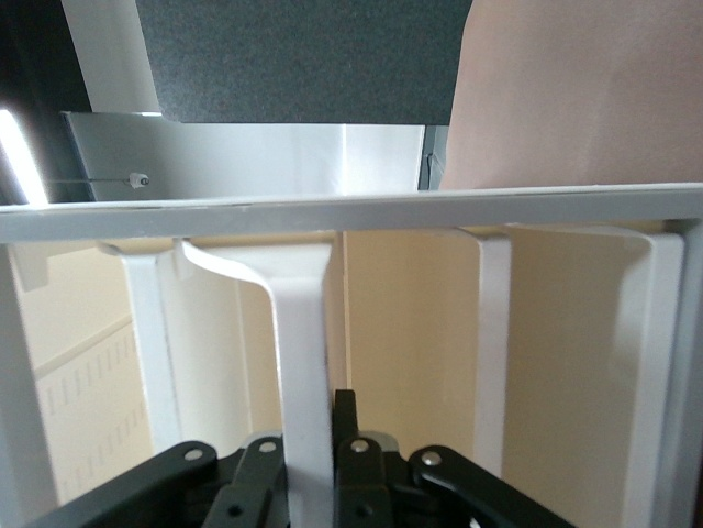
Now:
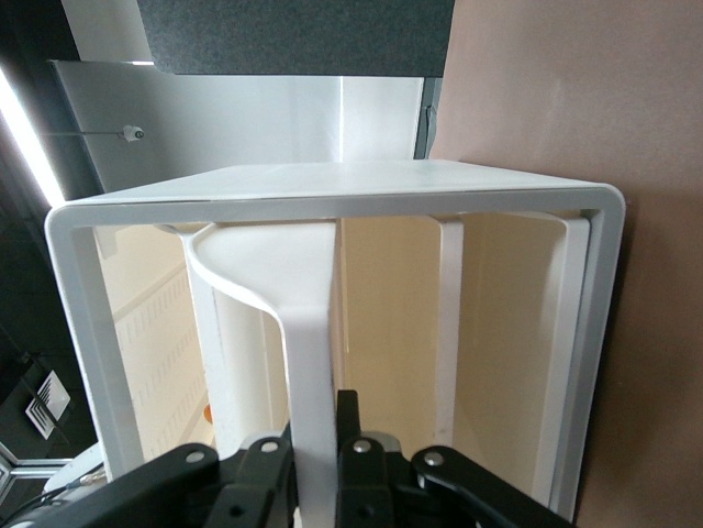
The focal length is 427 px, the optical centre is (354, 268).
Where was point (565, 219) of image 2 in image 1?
[648, 234]
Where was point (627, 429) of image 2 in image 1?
out of view
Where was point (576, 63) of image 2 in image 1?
[629, 54]
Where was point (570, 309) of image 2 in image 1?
[658, 359]
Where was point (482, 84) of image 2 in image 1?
[500, 104]
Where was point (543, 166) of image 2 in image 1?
[588, 182]
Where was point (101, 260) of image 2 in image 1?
[20, 291]
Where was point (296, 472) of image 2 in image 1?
on the gripper
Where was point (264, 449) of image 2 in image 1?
on the gripper
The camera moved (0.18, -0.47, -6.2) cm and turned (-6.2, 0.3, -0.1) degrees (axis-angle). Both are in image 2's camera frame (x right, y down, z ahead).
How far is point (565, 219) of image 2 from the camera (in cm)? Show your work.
Same point in image 1: (648, 234)
Lens distortion: small
Without the rotation = (648, 234) rotated by (6.2, -0.3, 0.1) degrees = (649, 188)
Parallax in x = 649 - 565 = 84 px
Pixels from centre = 649 - 354 = 295 px
Depth = (focal length * move right - pixels from centre * move ahead) / parallax = (427 * 0.18 - 295 * (-6.2)) / 84 = (76.86 - (-1829)) / 84 = 1905.86 / 84 = 22.7 cm
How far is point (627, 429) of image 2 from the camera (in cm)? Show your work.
Same point in image 1: out of view, so can't triangulate
Depth by eye ~ 22.5 cm
